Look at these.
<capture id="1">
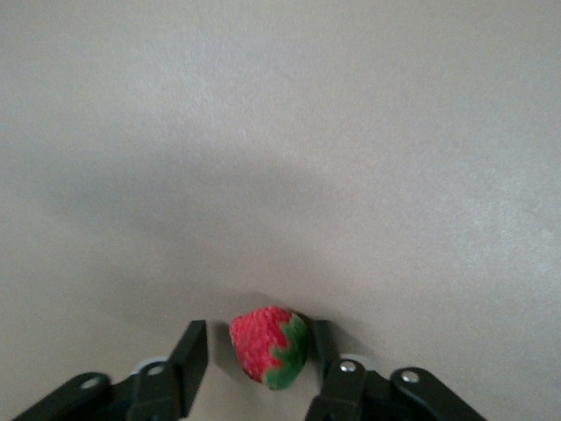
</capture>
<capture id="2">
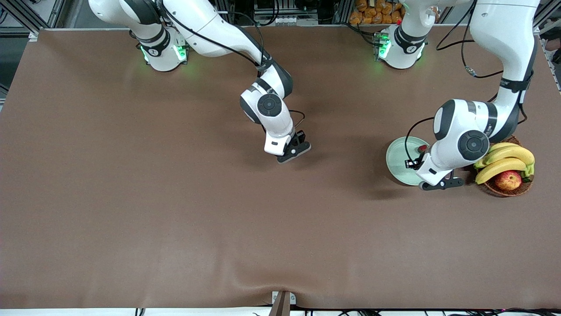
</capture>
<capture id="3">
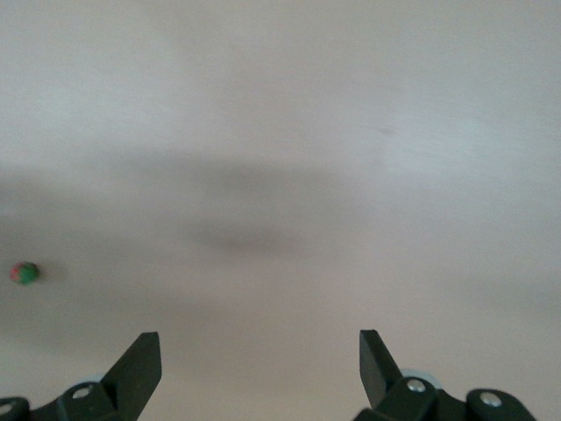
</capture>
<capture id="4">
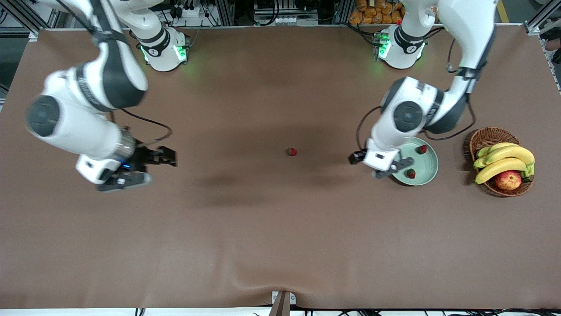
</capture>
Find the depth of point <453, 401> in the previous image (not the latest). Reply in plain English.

10.3 cm from the camera.

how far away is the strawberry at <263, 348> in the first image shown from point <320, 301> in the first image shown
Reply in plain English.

Around 3.3 cm.

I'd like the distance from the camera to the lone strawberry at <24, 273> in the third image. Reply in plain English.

Somewhere near 48.5 cm.

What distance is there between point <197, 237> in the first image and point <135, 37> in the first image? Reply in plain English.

My estimate is 10.1 cm.

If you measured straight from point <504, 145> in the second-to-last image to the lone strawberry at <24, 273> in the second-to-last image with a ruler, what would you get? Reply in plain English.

Straight line: 65.1 cm.

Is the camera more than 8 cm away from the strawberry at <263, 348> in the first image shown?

yes

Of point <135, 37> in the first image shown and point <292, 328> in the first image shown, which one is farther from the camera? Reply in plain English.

Point <135, 37> in the first image shown lies farther out.

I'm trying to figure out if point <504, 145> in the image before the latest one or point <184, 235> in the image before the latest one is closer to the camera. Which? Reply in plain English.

Point <504, 145> in the image before the latest one is in front.

